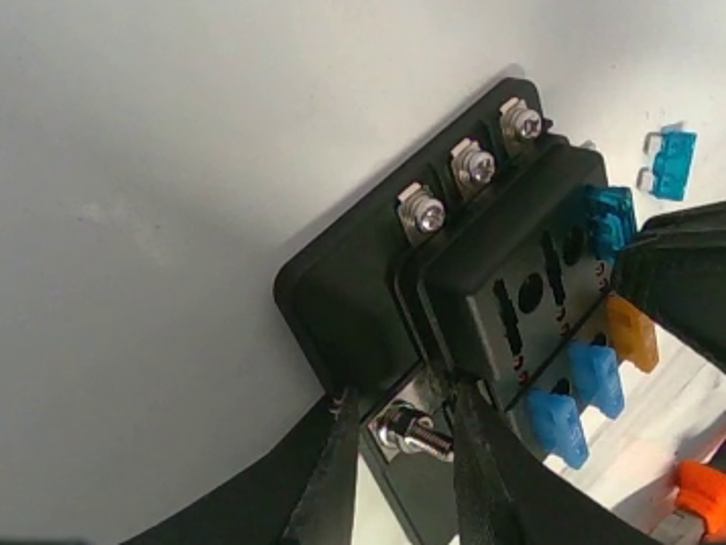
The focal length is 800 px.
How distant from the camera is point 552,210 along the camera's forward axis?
0.489ft

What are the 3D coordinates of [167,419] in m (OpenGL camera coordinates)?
(-0.031, -0.024, -0.128)

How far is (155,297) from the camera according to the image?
12.1 centimetres

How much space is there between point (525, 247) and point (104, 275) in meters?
0.073

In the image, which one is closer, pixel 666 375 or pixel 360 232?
pixel 360 232

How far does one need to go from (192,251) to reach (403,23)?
55 mm

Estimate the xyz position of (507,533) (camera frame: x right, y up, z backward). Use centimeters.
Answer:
(1.5, -2.7, -7.9)

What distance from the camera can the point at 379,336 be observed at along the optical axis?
14.9cm

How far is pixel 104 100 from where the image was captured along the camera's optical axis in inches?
4.29

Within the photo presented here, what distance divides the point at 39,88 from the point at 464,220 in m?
0.077

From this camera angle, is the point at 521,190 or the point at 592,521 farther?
the point at 521,190

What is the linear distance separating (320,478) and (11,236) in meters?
0.051

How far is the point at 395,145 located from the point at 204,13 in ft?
0.144

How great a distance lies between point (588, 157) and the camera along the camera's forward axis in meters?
0.156

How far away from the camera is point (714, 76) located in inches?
8.65

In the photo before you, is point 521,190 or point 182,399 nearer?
point 182,399

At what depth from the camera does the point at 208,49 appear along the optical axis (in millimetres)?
117

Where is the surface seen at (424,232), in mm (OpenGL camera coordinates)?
(11, 7, -147)

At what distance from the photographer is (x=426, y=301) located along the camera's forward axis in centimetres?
14.5

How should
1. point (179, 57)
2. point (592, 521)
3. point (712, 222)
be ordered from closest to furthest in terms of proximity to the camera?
point (592, 521) < point (179, 57) < point (712, 222)

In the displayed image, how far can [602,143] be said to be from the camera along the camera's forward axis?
190 millimetres

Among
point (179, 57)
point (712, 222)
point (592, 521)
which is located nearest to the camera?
point (592, 521)
